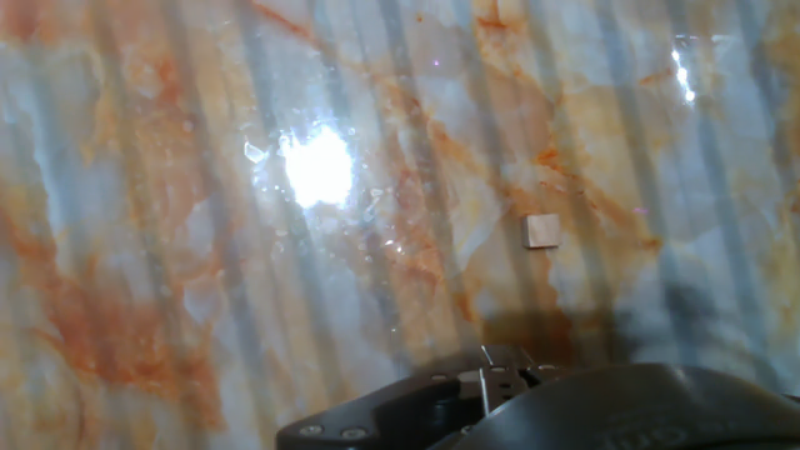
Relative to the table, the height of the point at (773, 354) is 0 centimeters.
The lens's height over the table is 36 centimeters.
